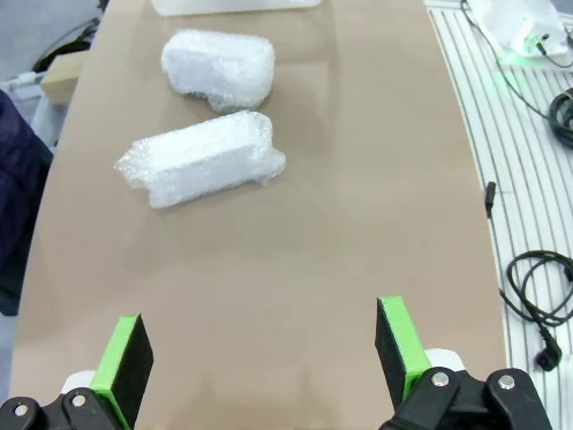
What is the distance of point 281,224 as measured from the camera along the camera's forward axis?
0.50 meters

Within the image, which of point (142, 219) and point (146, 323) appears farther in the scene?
point (142, 219)

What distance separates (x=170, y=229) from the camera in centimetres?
49.7

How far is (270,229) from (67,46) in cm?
194.0

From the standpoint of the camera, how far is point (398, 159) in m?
0.53

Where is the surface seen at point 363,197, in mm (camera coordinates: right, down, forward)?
(95, -21, 509)

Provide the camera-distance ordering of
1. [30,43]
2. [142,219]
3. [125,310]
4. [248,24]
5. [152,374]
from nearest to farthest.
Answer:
[152,374] < [125,310] < [142,219] < [248,24] < [30,43]

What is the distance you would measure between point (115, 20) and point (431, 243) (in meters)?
0.65

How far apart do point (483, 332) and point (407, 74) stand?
0.38 metres

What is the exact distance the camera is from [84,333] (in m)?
0.44

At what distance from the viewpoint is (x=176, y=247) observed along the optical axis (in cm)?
48.8

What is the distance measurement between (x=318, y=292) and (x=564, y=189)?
53.4 centimetres

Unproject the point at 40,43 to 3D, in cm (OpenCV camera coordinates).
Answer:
(-138.9, -97.6, 195.3)

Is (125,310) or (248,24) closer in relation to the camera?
(125,310)

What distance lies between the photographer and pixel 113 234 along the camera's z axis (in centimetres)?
49.5

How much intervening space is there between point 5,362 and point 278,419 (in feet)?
4.86

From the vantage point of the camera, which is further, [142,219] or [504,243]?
[504,243]

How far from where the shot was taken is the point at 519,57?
0.77m

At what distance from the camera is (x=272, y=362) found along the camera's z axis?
0.43 m

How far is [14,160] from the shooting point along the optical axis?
59.6 centimetres

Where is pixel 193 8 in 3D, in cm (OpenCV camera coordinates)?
(-15.5, -35.1, 63.9)

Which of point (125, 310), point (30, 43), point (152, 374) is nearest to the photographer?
point (152, 374)

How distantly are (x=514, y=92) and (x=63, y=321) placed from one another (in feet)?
2.81
